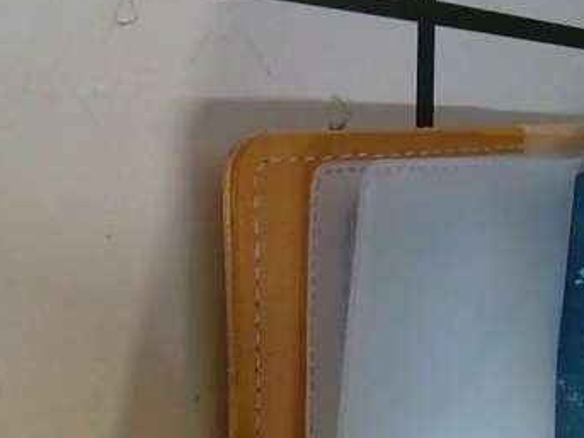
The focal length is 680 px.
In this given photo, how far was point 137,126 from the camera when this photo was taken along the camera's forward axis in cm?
8.5

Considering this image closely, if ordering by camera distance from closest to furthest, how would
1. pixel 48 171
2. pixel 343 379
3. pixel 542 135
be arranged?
pixel 48 171, pixel 343 379, pixel 542 135

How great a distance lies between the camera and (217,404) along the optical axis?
0.09 meters

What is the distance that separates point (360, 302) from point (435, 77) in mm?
40

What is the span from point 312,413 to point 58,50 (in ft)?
0.20

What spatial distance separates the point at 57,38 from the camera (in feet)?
0.26

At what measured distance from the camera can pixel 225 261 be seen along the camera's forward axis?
0.297ft

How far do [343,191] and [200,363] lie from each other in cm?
3.2

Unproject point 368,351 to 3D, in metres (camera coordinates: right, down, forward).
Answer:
(0.012, 0.020, 0.104)

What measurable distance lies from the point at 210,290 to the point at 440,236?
0.129 ft

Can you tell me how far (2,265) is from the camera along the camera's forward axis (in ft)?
0.25

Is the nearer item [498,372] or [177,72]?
[177,72]

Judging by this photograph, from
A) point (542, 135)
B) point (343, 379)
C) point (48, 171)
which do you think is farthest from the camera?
point (542, 135)

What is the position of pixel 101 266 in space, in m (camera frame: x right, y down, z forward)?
(-0.024, 0.006, 0.083)

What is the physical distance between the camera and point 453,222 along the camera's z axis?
0.362 feet

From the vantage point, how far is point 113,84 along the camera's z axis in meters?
0.08

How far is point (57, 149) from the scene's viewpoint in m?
0.08

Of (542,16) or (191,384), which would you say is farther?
(542,16)

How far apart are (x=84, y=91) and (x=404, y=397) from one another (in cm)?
6.7

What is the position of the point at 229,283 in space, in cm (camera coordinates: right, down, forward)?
(-0.9, 0.9, 9.0)

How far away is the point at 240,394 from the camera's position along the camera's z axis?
3.59 inches
